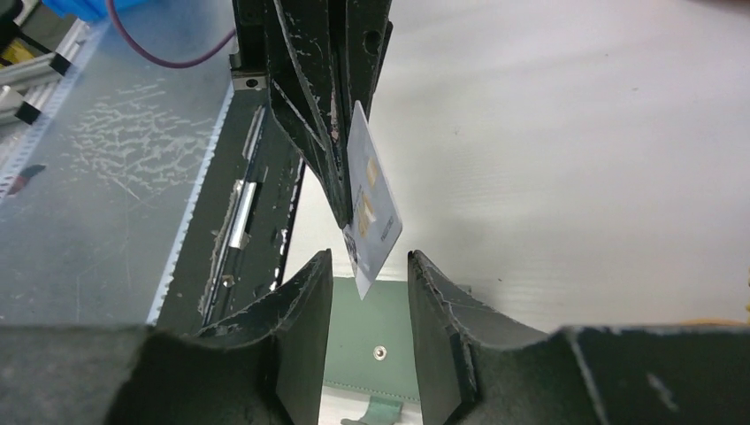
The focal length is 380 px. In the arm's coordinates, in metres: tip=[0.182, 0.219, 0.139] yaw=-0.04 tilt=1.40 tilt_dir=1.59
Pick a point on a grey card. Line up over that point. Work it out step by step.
Grey card: pixel (373, 229)
Going straight down, the gripper lands at: (371, 259)
Error right in the image ≈ 0.003 m
Error up in the image ≈ 0.010 m
Image right, in the arm's axes = (cos(yaw), sin(yaw)) = (cos(-0.04), sin(-0.04)) = (0.999, -0.040)
Image up, in the arm's axes = (-sin(yaw), cos(yaw)) = (0.040, 0.999)
Move = error right × image right + error up × image up = 0.003 × (0.999, -0.040) + 0.010 × (0.040, 0.999) = (0.003, 0.010) m
New position = tip + move = (0.182, 0.219) + (0.003, 0.010) = (0.185, 0.229) m
Distance to move = √(0.003² + 0.010²) = 0.010 m
Lined up already (within 0.02 m)? 0.010 < 0.02, so yes
